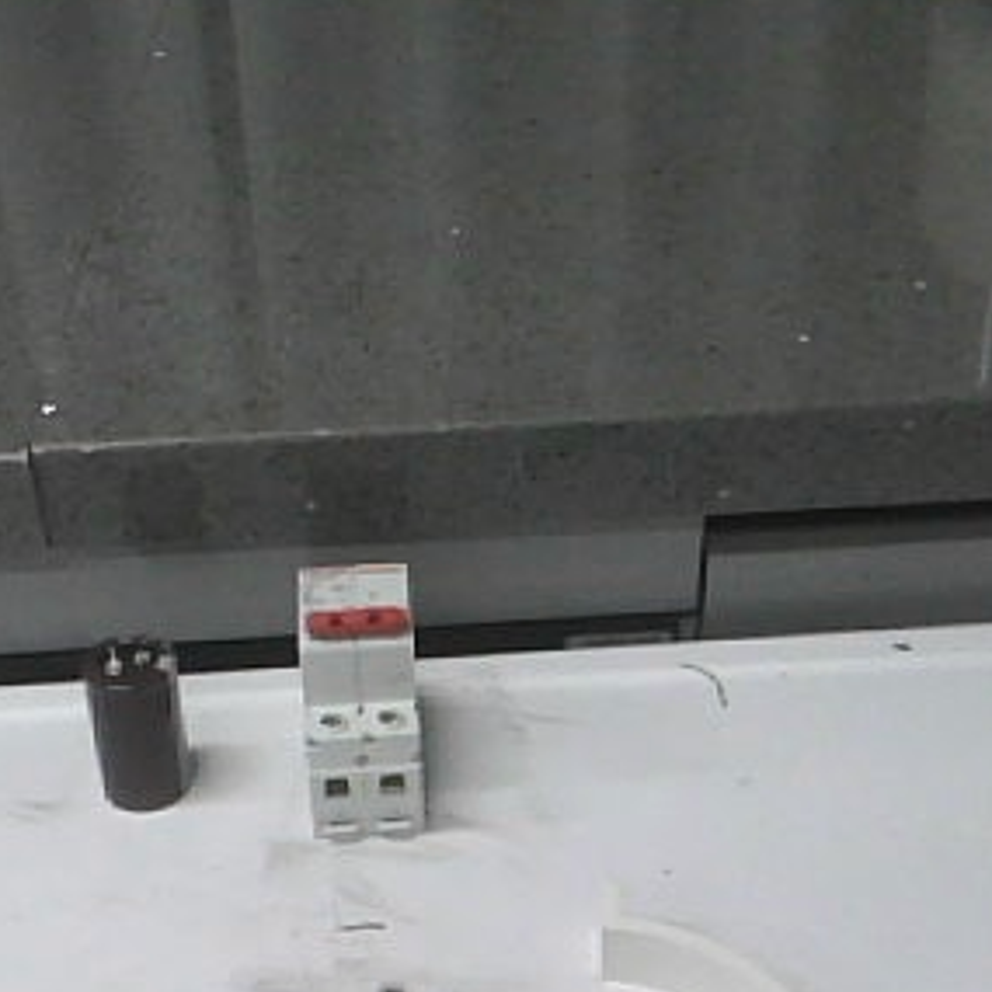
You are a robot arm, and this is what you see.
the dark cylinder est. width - 1 inch
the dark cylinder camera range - 21 inches
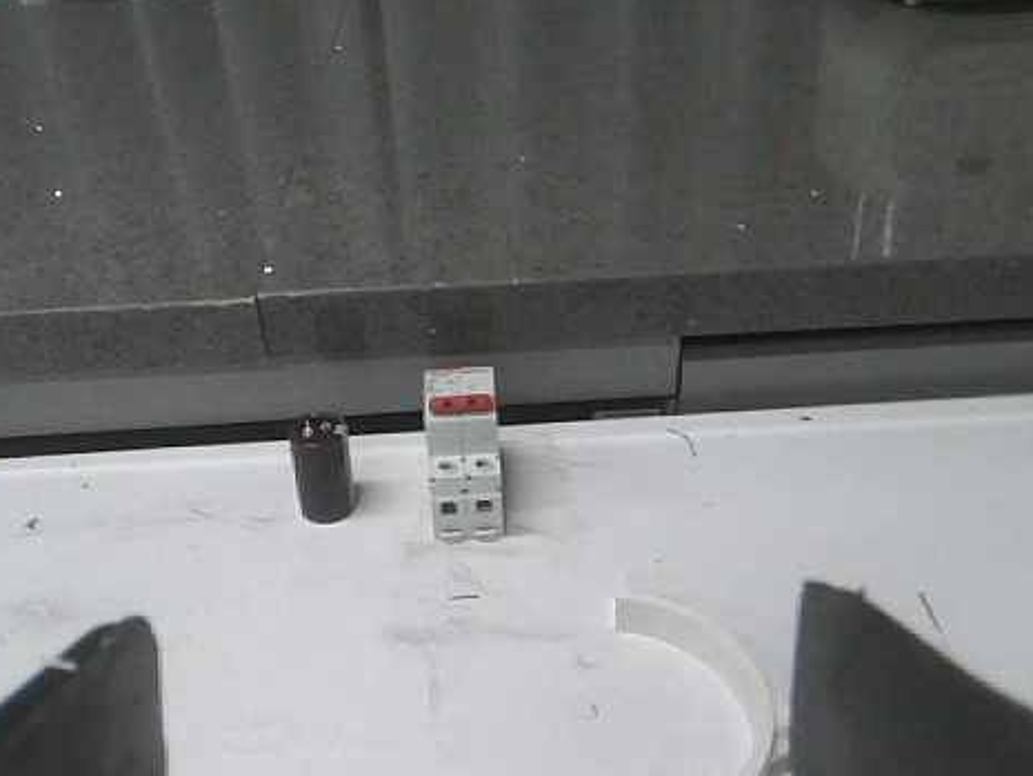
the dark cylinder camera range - 21 inches
